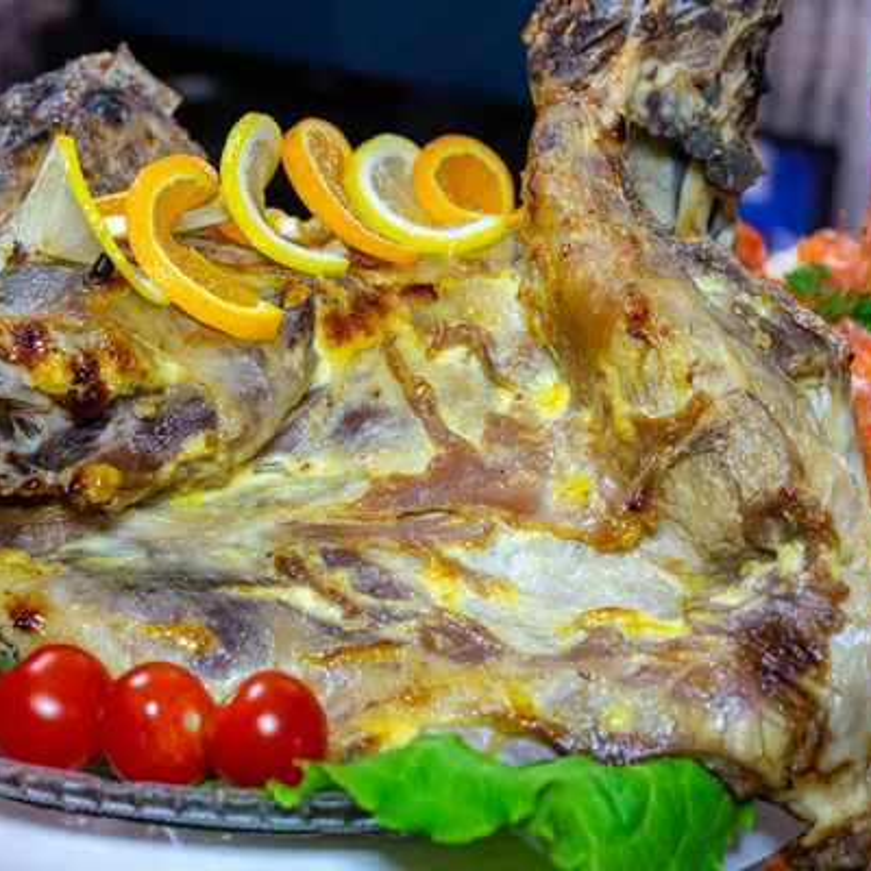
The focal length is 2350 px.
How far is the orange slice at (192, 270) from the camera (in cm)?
69.2
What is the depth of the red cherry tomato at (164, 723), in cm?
59.4
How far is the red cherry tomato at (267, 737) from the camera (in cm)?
58.8
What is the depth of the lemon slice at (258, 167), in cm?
73.0
